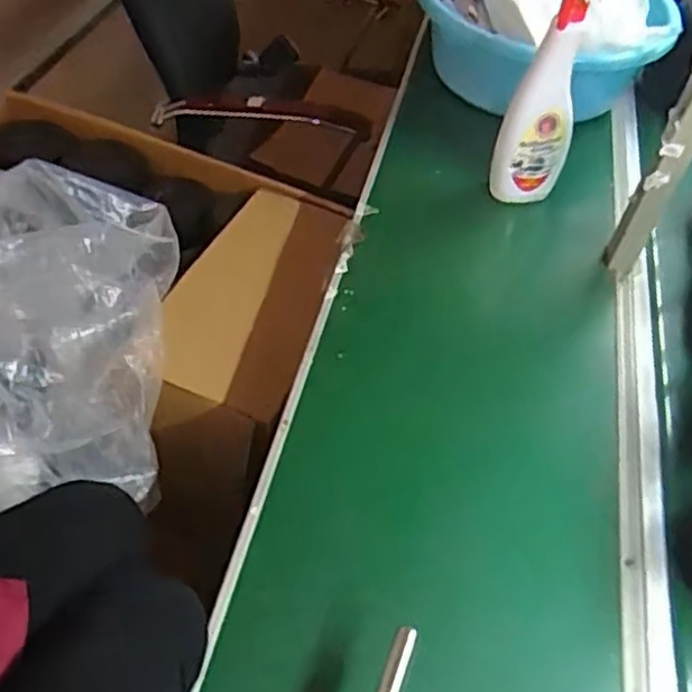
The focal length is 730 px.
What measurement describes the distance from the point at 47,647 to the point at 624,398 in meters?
0.596

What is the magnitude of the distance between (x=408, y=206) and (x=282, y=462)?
43.1 cm

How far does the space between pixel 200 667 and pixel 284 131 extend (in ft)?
3.633

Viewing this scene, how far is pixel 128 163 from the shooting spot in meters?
1.172

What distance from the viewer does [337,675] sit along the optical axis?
58.5cm

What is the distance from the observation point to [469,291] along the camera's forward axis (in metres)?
0.875

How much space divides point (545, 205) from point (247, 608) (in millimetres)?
668

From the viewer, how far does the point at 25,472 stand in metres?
0.732

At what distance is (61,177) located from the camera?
33.15 inches

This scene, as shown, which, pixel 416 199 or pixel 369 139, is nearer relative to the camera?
pixel 416 199

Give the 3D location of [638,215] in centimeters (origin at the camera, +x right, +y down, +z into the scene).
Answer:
(34.0, -15.1, 84.2)

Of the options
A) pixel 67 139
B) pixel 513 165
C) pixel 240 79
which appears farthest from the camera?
pixel 240 79

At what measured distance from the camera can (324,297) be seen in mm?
842

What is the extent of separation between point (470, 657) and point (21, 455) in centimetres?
46.2

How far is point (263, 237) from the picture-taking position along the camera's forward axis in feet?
3.424

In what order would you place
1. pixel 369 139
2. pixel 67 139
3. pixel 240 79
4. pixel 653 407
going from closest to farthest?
pixel 653 407, pixel 67 139, pixel 369 139, pixel 240 79

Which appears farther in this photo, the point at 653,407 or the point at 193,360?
the point at 193,360

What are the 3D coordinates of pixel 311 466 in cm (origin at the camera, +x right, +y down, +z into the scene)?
(-3.3, 11.5, 70.5)

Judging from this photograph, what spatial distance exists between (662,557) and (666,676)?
11.1 cm

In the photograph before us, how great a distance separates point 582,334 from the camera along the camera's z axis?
0.849m

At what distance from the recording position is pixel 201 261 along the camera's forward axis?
1000 mm

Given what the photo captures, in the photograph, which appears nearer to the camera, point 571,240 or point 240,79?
point 571,240

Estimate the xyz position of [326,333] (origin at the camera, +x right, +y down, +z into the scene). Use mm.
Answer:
(-21, -14, 809)
